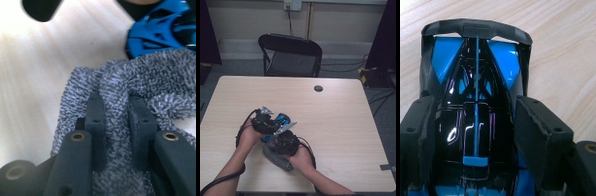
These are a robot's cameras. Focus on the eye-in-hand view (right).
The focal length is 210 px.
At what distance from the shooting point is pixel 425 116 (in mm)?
77

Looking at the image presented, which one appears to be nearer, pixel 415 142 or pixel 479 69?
pixel 415 142

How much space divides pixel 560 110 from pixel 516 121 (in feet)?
0.253

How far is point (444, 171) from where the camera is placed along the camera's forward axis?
84mm

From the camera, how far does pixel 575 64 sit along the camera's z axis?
0.611 feet

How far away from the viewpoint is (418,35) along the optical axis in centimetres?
16.1

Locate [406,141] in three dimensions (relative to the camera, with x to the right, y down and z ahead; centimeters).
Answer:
(-3.0, 1.4, 6.5)

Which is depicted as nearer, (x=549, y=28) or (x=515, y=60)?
(x=515, y=60)

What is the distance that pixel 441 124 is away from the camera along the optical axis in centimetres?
8.8

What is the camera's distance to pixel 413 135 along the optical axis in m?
0.065

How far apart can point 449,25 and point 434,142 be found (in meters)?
0.068

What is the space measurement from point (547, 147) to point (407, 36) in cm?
13.8

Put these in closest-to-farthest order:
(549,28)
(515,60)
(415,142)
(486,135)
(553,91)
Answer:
1. (415,142)
2. (486,135)
3. (515,60)
4. (553,91)
5. (549,28)

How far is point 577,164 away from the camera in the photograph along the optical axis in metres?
0.069

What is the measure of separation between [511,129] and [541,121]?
2.1 centimetres

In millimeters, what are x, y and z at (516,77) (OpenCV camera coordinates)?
(9, -11, 114)

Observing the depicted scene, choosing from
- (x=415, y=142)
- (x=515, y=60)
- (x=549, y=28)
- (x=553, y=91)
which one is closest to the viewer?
(x=415, y=142)

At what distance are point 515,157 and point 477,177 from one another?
0.062 ft

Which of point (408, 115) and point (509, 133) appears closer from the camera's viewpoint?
point (408, 115)

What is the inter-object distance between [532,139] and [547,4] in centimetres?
16.9

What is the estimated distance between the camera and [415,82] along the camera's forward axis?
5.64 inches

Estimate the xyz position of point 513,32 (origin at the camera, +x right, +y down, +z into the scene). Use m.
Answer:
(0.008, -0.038, 0.126)

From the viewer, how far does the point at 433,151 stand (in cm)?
8.3
